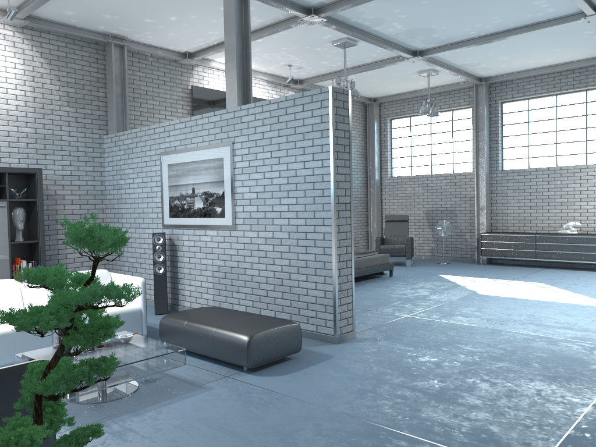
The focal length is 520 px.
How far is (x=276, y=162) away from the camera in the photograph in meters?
5.49

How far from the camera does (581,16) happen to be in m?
7.31

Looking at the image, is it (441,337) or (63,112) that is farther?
(63,112)

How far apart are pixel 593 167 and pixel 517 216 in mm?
1721

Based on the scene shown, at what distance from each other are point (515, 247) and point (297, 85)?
559cm

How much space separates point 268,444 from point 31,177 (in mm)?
5424

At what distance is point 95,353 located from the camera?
3842 millimetres

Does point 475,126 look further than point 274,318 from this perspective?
Yes

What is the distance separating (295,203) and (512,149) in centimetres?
759

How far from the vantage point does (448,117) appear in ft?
39.7

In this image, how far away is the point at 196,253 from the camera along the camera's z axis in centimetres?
651

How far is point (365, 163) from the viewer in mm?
13167

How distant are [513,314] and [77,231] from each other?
5.65m

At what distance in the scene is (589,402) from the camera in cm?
346

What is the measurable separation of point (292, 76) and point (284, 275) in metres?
5.45

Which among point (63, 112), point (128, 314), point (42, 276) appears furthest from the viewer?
point (63, 112)

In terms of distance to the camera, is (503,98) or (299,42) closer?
(299,42)

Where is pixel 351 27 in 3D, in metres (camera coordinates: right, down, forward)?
(0.80, -2.91, 7.65)

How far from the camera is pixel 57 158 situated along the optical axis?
24.5ft

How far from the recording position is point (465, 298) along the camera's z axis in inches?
286

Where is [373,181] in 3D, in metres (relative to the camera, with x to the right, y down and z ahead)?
(1.93, -1.06, 13.10)

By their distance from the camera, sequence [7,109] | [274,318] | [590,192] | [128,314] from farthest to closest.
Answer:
[590,192]
[7,109]
[128,314]
[274,318]

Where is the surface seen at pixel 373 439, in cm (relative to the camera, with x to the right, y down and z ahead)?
(44, 125, 299)
